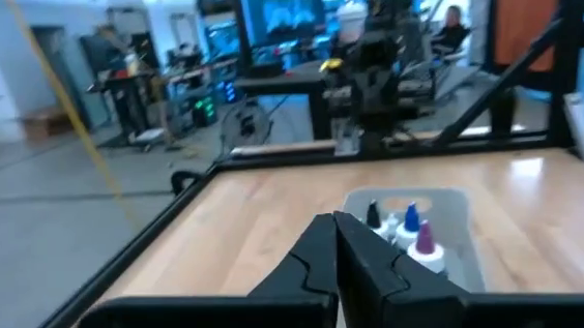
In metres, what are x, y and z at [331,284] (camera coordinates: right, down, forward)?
(0.008, 0.023, 0.063)

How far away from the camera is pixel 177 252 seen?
20.12 inches

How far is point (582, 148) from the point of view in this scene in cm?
58.7

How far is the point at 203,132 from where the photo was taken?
4.641 m

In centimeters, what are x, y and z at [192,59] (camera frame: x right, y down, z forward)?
(-146.7, -153.8, 494.3)

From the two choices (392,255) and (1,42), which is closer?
(392,255)

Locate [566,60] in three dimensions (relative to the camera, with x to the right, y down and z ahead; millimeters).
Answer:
(511, -192, 606)

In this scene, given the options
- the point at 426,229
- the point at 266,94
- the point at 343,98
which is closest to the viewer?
the point at 426,229

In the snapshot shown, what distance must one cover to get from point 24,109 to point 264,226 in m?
6.326

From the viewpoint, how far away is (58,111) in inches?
215.84

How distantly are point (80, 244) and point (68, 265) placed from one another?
0.829 feet

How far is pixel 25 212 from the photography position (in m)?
2.964

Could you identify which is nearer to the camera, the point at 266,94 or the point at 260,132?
the point at 266,94

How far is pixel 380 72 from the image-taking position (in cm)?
51.9

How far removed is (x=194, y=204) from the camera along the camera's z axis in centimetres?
66.6

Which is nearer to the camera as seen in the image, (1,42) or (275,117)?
(275,117)

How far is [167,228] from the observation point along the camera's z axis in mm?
591

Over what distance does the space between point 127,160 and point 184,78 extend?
55.68 inches

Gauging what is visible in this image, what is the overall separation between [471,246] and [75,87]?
235.88 inches

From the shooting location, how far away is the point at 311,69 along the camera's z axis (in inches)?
52.81

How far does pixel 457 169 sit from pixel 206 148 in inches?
142.36

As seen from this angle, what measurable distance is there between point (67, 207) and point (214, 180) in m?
2.805

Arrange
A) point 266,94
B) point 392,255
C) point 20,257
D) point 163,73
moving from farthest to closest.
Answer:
point 163,73 > point 20,257 > point 266,94 > point 392,255
